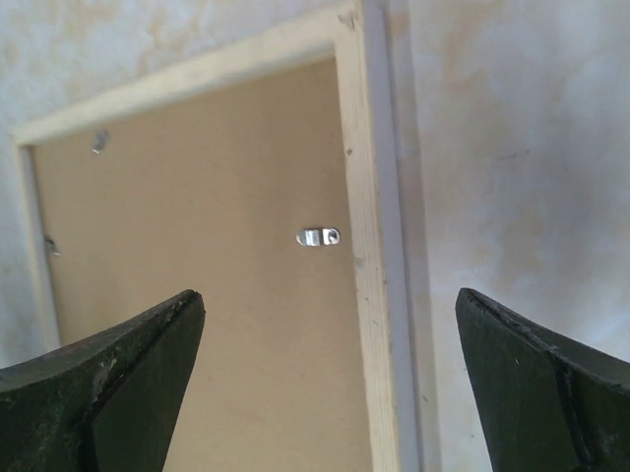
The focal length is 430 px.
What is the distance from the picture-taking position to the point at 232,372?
0.275m

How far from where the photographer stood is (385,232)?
19.9 cm

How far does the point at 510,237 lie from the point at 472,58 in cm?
7.5

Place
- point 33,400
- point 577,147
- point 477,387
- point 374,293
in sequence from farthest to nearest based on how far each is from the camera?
point 374,293 > point 577,147 > point 477,387 > point 33,400

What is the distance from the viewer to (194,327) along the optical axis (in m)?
0.141

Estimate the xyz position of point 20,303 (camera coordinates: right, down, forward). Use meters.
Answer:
(-0.300, 0.069, 0.449)

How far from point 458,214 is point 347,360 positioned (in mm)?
97

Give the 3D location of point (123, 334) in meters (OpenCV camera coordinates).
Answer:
(-0.044, 0.023, 0.101)

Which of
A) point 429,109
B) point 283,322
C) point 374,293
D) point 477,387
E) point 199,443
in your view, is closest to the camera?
point 477,387

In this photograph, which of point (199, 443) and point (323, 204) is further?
point (199, 443)

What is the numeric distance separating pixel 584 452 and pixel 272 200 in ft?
0.628

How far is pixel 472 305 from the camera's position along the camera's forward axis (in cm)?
13.2

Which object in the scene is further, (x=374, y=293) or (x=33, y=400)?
(x=374, y=293)

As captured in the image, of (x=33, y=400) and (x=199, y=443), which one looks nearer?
(x=33, y=400)

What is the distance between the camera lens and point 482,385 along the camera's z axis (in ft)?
0.398

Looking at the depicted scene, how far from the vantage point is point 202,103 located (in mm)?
262

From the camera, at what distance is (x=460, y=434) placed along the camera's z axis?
0.192 metres

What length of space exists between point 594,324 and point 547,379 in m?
0.094

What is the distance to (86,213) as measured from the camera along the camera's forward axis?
354mm

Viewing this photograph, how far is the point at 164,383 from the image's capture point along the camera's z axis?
0.385 feet

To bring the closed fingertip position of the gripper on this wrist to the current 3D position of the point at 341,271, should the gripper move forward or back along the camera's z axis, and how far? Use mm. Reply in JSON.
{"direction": "forward", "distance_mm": 70}

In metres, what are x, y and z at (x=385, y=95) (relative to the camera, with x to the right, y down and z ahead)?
(0.033, -0.065, 0.195)

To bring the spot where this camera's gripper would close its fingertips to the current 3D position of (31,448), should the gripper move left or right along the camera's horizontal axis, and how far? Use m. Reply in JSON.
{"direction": "left", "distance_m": 0.049}

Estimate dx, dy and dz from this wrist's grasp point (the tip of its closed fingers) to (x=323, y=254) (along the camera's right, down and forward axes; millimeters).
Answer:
(-1, -12, 75)

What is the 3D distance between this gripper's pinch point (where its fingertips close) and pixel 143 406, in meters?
0.067

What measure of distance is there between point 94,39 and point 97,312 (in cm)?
21.1

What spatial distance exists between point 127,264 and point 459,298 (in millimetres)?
263
